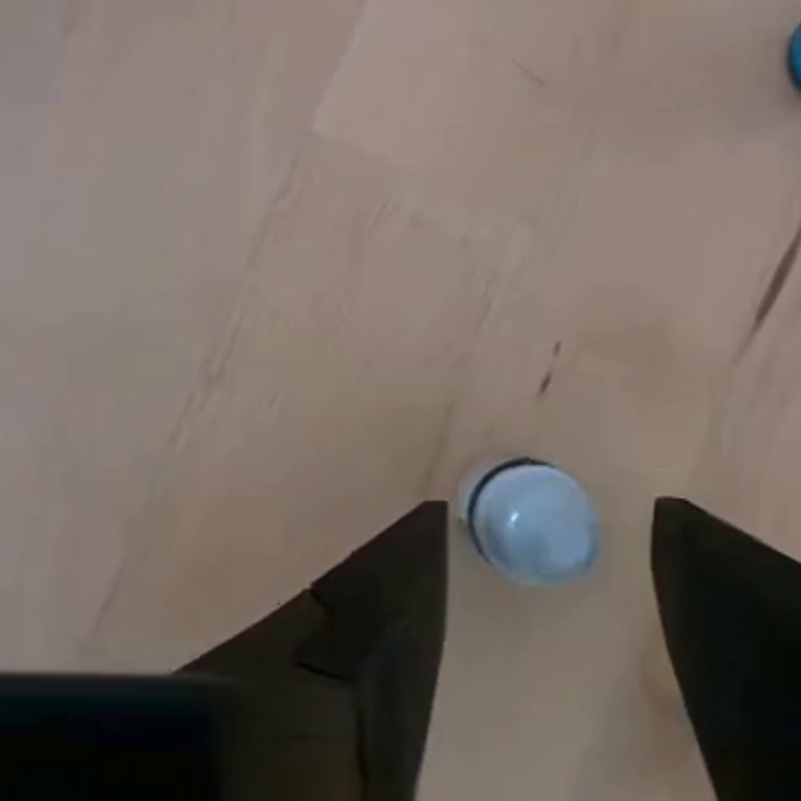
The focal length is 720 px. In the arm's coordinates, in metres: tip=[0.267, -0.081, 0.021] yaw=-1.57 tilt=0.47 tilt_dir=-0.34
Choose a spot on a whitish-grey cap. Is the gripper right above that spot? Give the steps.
Whitish-grey cap: at (523, 519)
Going straight down, the gripper lands at: (519, 530)
Error right in the picture ≈ 0.001 m
Error up in the picture ≈ 0.001 m
Picture right, in the arm's axes = (cos(yaw), sin(yaw)) = (cos(-1.57), sin(-1.57)) = (0.001, -1.000)
Picture up, in the arm's axes = (-sin(yaw), cos(yaw)) = (1.000, 0.001)
Move = error right * picture right + error up * picture up = 0.001 * (0.001, -1.000) + 0.001 * (1.000, 0.001) = (0.001, -0.001) m
New position = tip + move = (0.267, -0.081) + (0.001, -0.001) = (0.268, -0.082) m
Distance to move = sqrt(0.001^2 + (-0.001)^2) = 0.001 m
Lined up (within 0.02 m)? 0.001 < 0.02, so yes
